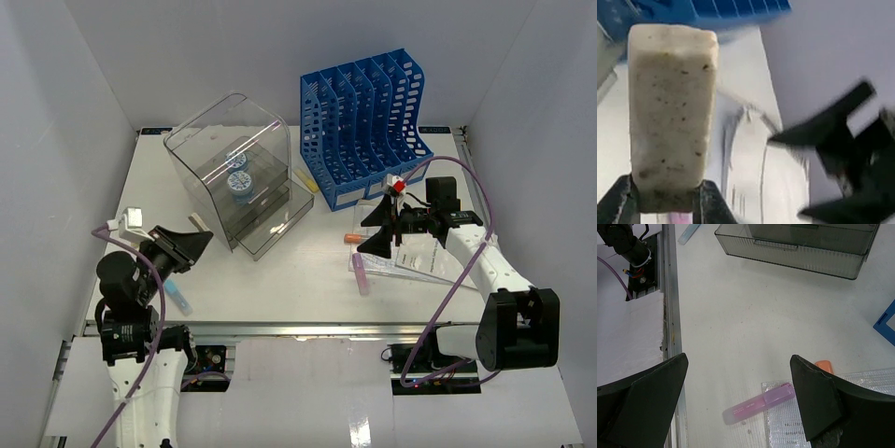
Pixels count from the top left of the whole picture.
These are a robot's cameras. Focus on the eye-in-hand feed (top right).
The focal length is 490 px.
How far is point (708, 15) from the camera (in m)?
0.553
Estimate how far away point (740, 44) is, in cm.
87.7
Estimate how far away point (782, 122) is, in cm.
99.6
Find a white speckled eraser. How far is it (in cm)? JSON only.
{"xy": [669, 115], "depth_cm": 12.0}
